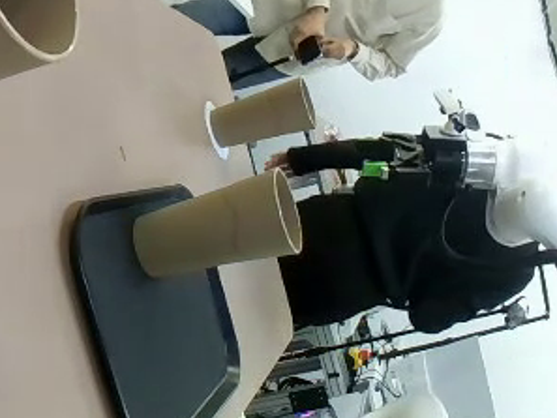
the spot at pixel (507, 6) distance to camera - 334.5cm
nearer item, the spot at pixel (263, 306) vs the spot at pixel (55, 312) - The spot at pixel (55, 312)
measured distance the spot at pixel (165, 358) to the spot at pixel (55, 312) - 19.6cm
